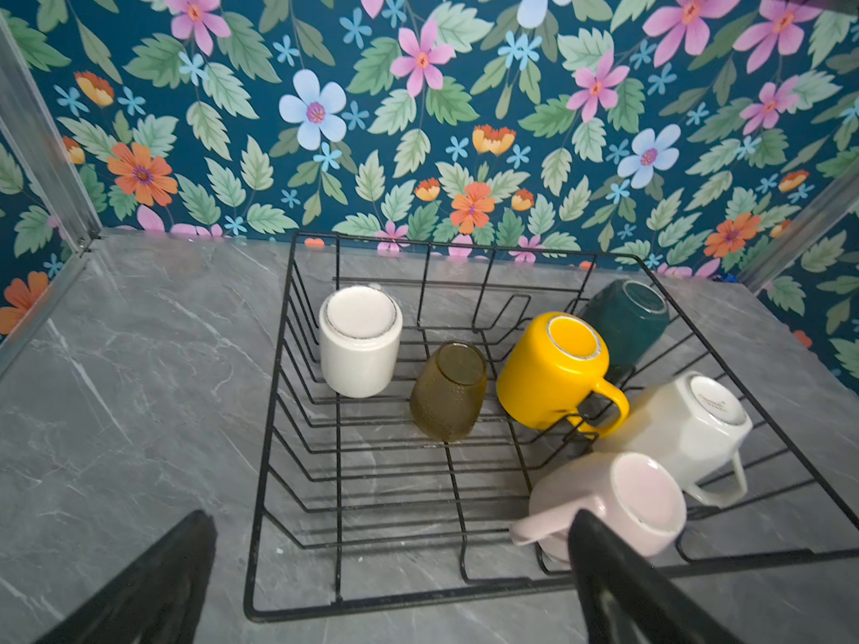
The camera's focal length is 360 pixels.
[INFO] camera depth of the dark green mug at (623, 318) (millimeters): 374
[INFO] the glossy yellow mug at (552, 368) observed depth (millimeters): 331
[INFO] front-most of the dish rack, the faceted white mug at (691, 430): faceted white mug
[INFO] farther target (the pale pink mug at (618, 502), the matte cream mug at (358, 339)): matte cream mug
